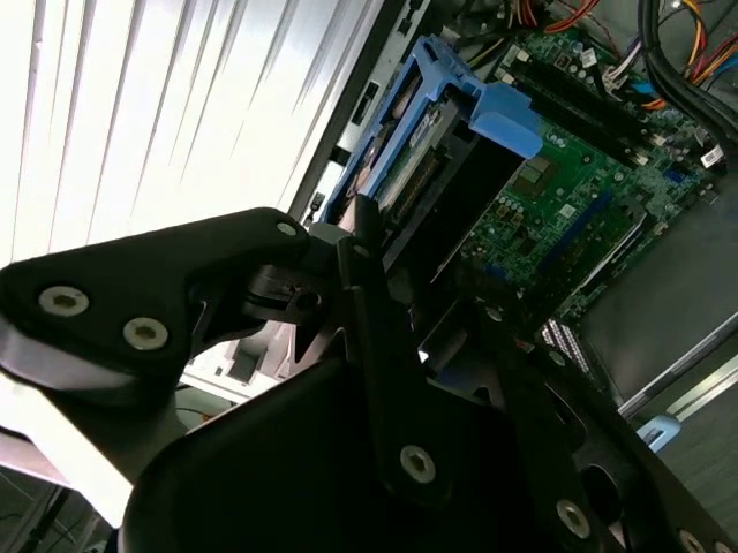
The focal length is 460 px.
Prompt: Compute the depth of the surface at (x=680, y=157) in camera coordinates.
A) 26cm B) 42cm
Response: B

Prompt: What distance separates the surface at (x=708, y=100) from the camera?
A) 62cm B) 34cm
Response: B

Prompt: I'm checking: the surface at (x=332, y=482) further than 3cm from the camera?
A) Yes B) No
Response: A

